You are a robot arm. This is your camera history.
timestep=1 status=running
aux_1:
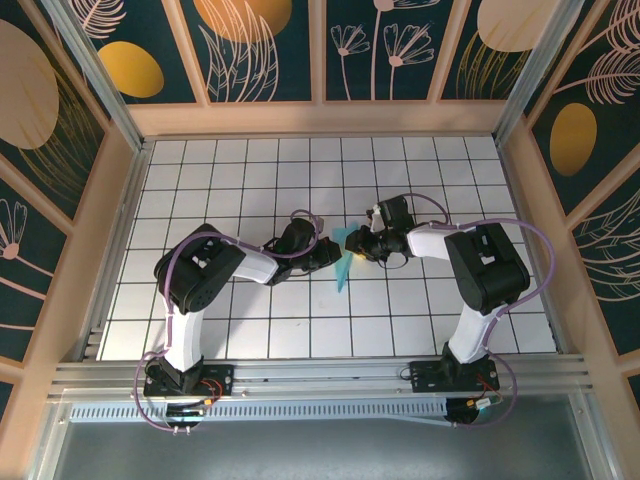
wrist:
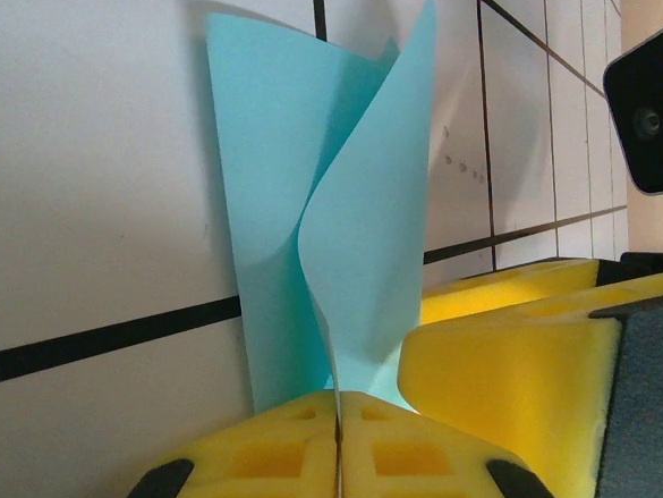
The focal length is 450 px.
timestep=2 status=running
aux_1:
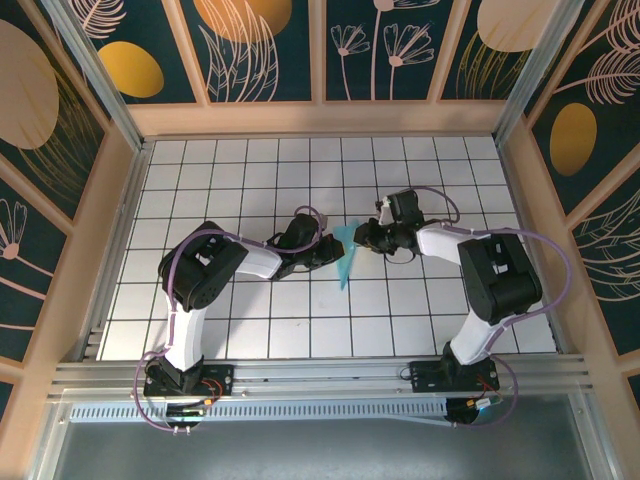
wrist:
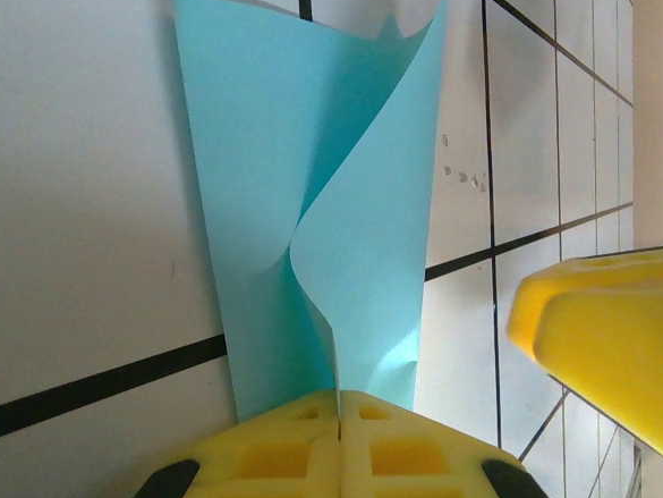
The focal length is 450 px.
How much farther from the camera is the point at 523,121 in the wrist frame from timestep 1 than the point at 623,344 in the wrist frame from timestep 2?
13.9 centimeters
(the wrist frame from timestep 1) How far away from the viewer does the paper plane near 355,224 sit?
10.3 centimeters
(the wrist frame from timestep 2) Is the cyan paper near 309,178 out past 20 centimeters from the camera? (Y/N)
N
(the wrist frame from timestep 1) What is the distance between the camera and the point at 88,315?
6.6 centimeters
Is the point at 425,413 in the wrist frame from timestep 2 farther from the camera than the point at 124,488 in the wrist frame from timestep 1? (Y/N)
Y
